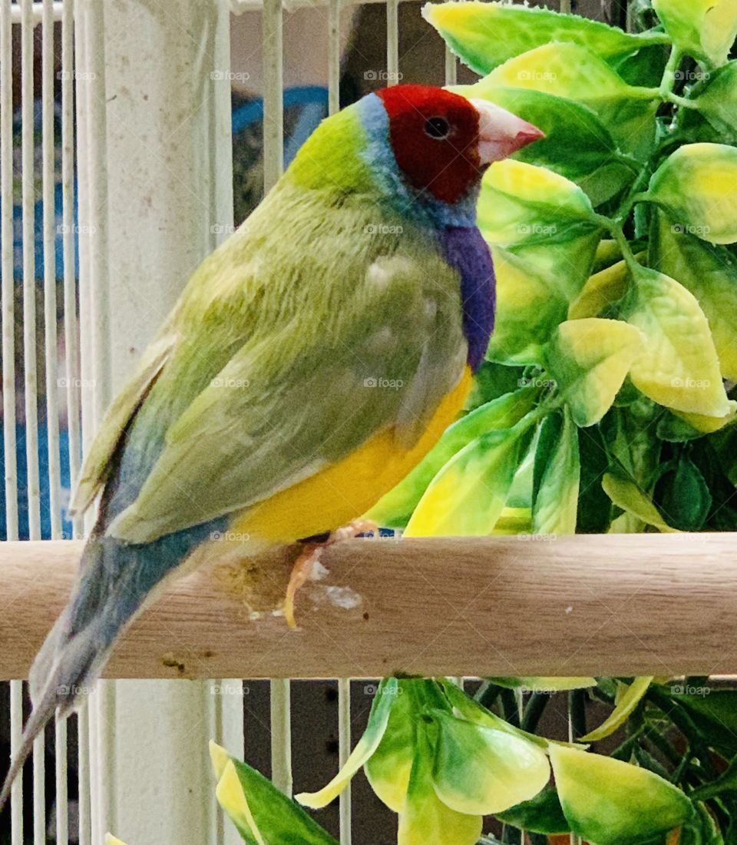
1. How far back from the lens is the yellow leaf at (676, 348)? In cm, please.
26.1 cm.
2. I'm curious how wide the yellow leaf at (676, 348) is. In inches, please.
0.6 in.
